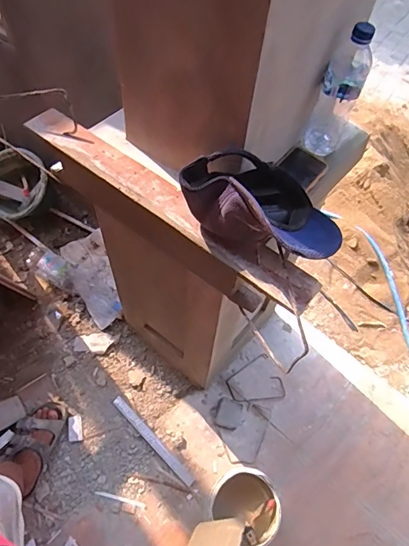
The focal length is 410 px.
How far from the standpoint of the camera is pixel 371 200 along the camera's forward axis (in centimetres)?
164.1

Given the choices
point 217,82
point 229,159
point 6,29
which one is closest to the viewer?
point 217,82

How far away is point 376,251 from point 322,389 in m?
0.59

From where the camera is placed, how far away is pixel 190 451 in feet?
3.95

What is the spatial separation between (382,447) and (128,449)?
2.508 feet

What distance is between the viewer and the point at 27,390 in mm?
1183

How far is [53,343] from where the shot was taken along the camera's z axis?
126.2 cm

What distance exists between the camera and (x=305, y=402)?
130.2 cm

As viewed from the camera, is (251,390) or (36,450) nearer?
(36,450)

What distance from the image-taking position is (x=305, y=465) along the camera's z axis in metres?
1.21

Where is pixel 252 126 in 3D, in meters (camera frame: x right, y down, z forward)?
(0.066, -0.201, 0.562)

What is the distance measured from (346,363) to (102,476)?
85.8 cm

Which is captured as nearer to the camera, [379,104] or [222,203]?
[222,203]

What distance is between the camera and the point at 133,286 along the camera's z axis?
111.5 cm

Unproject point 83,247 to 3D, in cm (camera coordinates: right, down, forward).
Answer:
(-42.2, -9.0, 142.6)

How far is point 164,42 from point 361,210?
1.28m

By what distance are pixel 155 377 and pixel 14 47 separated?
1.02 meters

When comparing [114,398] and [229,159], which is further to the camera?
[114,398]

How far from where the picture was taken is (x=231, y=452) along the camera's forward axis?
1.22 meters

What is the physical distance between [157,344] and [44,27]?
0.91 m

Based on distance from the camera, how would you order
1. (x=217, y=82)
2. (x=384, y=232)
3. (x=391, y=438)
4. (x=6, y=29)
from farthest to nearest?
(x=384, y=232) > (x=391, y=438) > (x=6, y=29) > (x=217, y=82)

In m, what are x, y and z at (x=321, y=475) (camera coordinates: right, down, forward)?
(0.342, 0.593, 1.195)

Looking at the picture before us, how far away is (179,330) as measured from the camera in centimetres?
111.6
